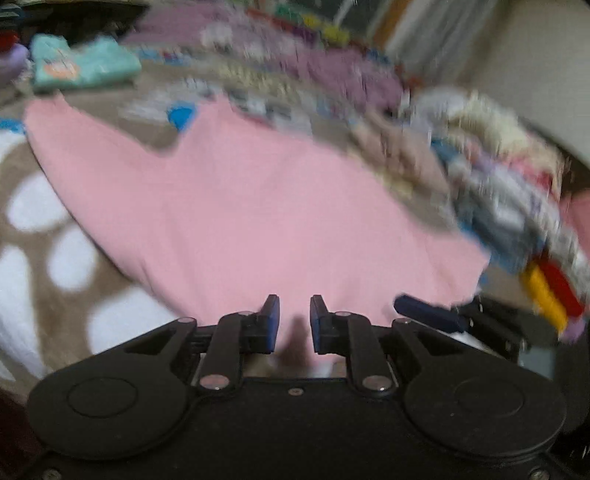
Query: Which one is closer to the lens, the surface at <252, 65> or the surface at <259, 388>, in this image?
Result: The surface at <259, 388>
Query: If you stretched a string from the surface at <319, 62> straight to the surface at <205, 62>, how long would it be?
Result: 0.828 meters
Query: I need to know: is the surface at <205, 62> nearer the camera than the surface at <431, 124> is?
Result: Yes
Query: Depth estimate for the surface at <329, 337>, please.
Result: 0.100 meters
